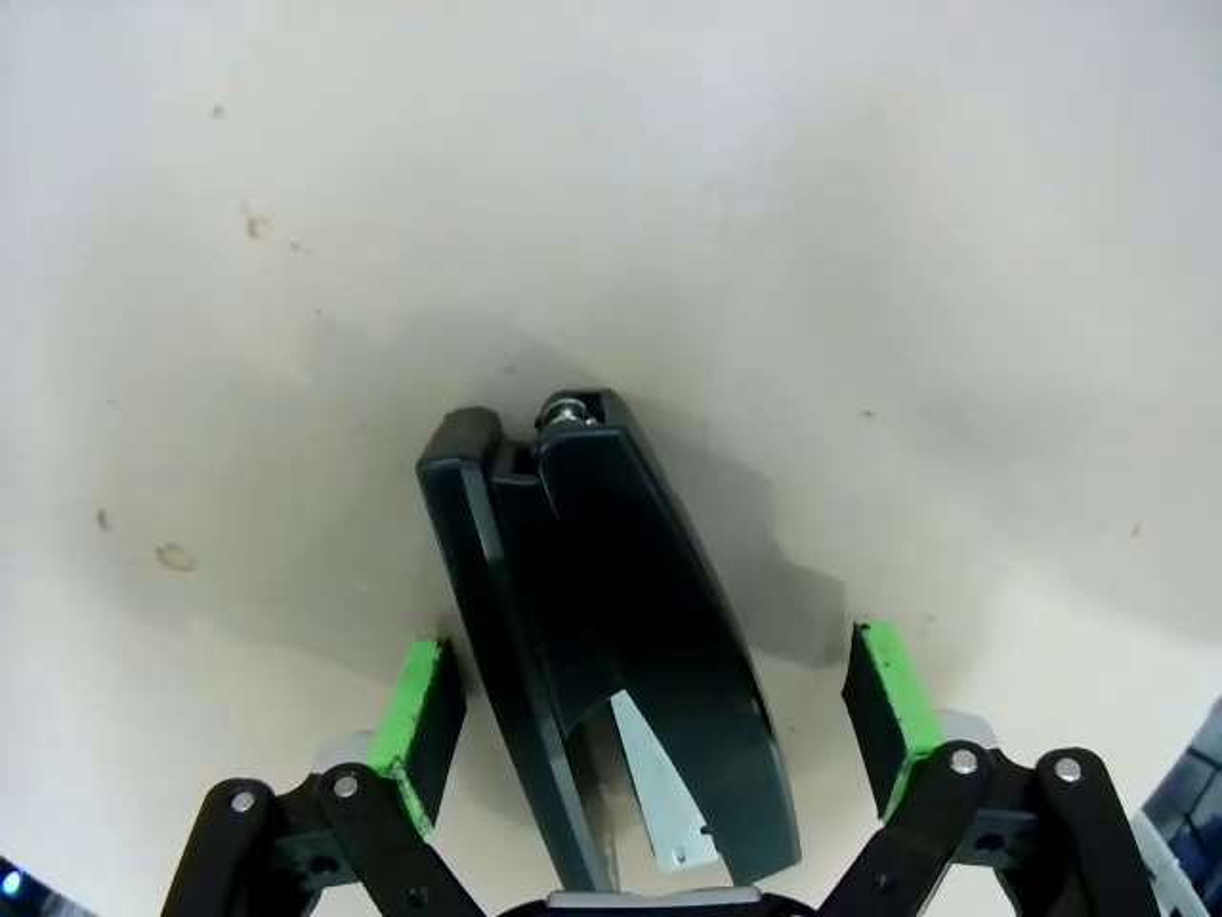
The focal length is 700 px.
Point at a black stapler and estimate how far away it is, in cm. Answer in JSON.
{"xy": [592, 602], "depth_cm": 11.4}
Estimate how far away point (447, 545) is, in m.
0.11
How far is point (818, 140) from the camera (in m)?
0.12
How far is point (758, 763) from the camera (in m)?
0.13
